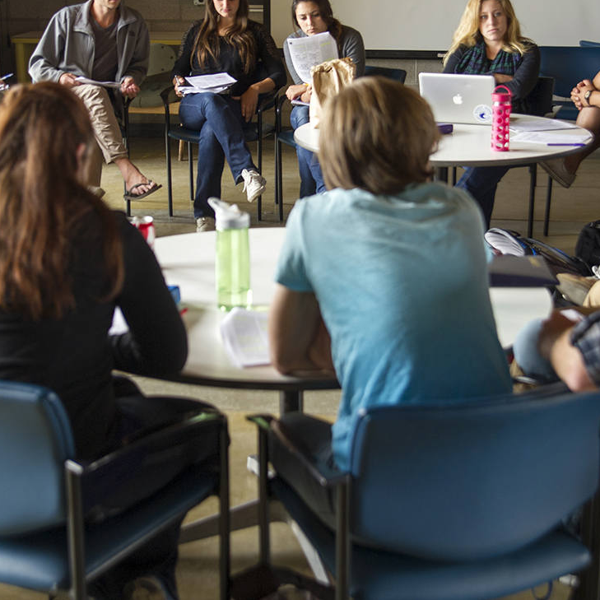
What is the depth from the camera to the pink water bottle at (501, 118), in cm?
361.7
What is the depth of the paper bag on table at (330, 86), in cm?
381.4
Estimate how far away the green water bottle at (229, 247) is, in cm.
190.0
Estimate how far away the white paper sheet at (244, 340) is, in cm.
172.9
